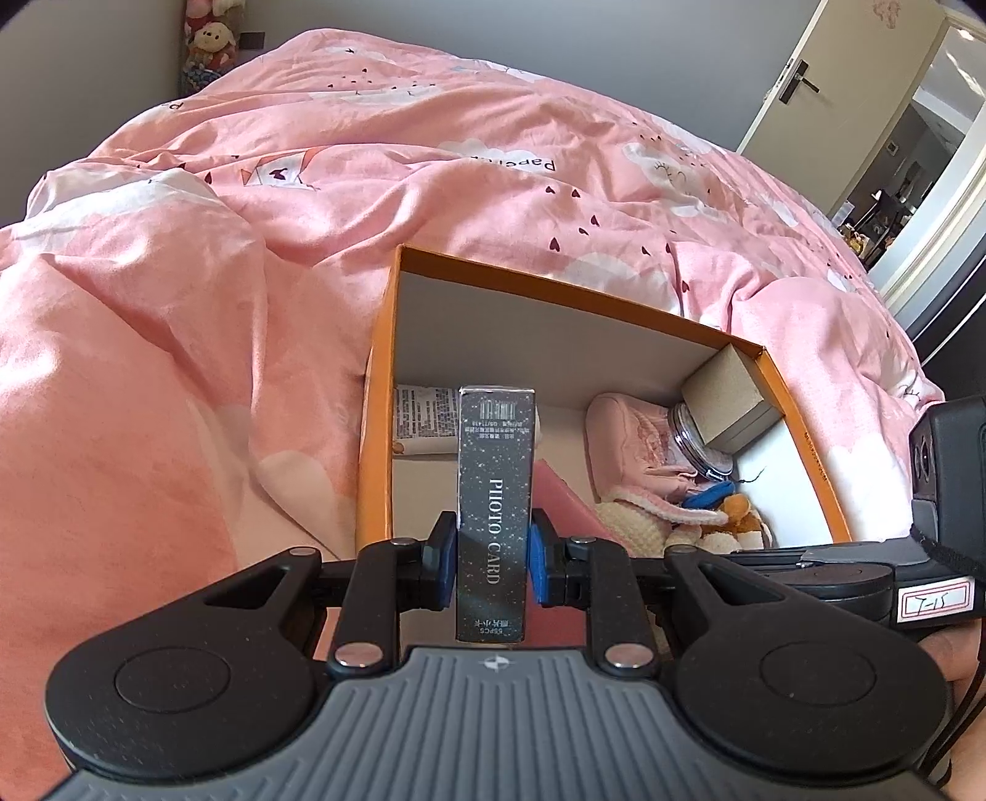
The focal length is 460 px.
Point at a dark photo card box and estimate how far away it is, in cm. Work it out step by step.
Location: (494, 493)
Endpoints: (457, 514), (530, 515)
Span in pixels = sqrt((530 - 457)**2 + (515 - 514)**2) = 73 px
Actual span ~ 2.3 cm
Distance from the camera = focal length * actual span / span in pixels = 460 * 2.3 / 73 = 14.5 cm
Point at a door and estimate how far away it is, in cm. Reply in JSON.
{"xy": [795, 74], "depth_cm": 131.0}
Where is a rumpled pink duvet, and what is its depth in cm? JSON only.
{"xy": [246, 277], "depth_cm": 25.4}
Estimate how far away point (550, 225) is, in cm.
41.5
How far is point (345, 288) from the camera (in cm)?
32.7
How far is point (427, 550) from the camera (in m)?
0.12
